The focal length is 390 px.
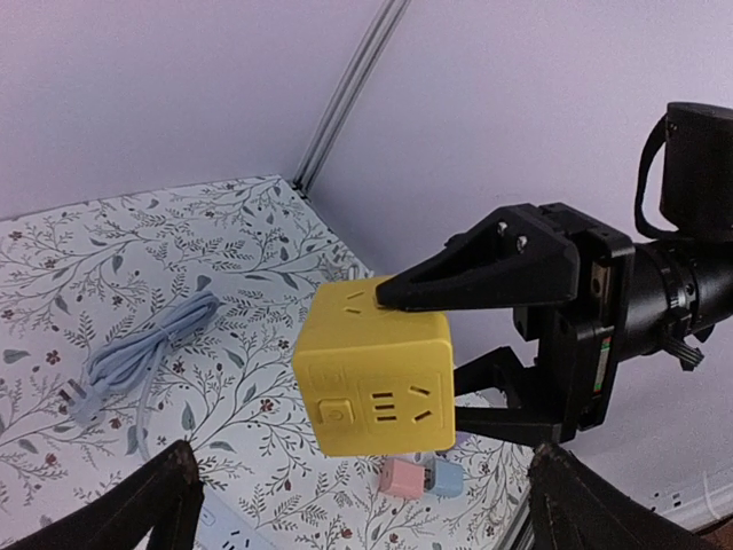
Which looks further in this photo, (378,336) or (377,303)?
(377,303)

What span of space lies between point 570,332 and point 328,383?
0.328 ft

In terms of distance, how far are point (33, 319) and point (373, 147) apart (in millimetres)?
596

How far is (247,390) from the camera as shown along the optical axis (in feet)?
1.347

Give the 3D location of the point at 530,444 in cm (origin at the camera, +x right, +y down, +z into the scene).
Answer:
(8.0, 8.4, 16.2)

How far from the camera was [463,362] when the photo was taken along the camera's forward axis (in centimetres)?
64.8

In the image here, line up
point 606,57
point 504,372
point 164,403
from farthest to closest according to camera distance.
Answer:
point 606,57 → point 164,403 → point 504,372

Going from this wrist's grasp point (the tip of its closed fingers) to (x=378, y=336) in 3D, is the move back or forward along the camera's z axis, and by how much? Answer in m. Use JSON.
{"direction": "forward", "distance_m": 0.049}

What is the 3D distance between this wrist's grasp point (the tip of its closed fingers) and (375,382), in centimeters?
4.9

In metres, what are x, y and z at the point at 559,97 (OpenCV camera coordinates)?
(0.274, -0.237, 0.462)

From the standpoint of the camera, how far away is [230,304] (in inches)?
18.95

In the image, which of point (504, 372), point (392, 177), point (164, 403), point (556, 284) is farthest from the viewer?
point (392, 177)

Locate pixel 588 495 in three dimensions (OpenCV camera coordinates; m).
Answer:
(0.048, 0.048, 0.064)

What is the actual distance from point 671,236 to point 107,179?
62.5 centimetres

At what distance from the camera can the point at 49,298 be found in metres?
0.350

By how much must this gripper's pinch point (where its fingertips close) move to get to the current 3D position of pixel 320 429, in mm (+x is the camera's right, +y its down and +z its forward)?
(-18, 13, 57)

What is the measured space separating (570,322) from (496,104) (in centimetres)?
47.7

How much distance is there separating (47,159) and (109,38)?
17.4cm

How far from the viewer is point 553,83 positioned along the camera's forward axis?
1.511 ft

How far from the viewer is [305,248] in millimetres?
631

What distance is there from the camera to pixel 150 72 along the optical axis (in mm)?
403

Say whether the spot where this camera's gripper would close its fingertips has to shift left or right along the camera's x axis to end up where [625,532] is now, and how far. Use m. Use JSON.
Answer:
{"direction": "right", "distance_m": 0.048}

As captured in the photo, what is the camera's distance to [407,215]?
0.676 meters

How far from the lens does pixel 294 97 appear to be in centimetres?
61.9

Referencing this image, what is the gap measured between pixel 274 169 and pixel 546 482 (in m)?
0.724

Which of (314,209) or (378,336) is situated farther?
(314,209)

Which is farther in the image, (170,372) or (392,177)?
(392,177)
